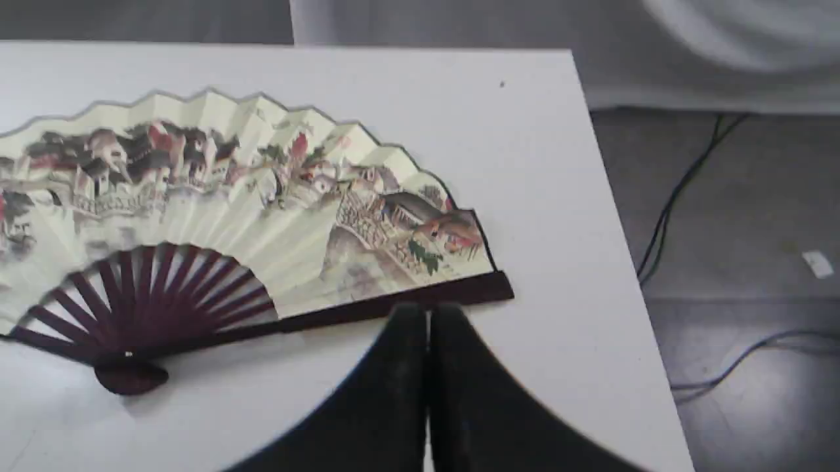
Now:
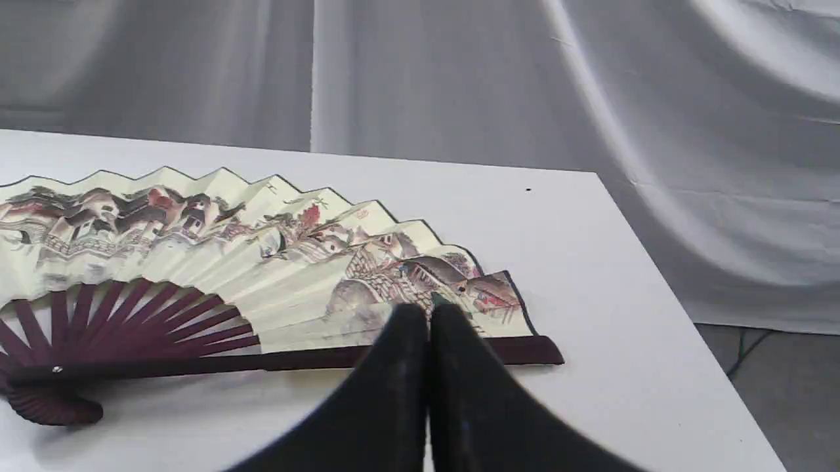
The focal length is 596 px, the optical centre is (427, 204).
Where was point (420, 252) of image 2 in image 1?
[399, 182]
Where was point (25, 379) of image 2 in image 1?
[107, 363]
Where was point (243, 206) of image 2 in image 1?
[237, 141]
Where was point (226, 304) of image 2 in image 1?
[241, 266]
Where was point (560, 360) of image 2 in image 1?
[511, 295]
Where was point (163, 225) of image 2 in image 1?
[170, 171]
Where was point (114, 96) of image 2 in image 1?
out of view
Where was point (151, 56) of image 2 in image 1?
out of view
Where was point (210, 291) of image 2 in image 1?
[226, 252]
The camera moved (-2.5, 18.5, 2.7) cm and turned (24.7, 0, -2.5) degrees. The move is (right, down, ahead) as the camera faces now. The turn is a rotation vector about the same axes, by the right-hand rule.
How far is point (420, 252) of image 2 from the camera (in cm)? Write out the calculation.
Same point in image 1: (399, 182)
Lens distortion: small
Corrected for the turn = (399, 182) rotated by (-24.7, 0, 2.5) degrees = (392, 450)
Disparity in y = 450 - 252 = 198 px
Pixels from centre = 450 - 204 = 246 px
Depth = (focal length * move down - pixels from centre * move ahead) / disparity = (596 * 18.5 - 246 * 2.7) / 198 = (11026 - 664.2) / 198 = 10361.8 / 198 = 52.3 cm
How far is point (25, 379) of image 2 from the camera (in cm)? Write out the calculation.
Same point in image 1: (107, 363)
Lens distortion: small
Corrected for the turn = (107, 363) rotated by (-24.7, 0, 2.5) degrees = (13, 677)
Disparity in y = 677 - 379 = 298 px
Pixels from centre = 677 - 204 = 473 px
Depth = (focal length * move down - pixels from centre * move ahead) / disparity = (596 * 18.5 - 473 * 2.7) / 298 = (11026 - 1277.1) / 298 = 9748.9 / 298 = 32.7 cm
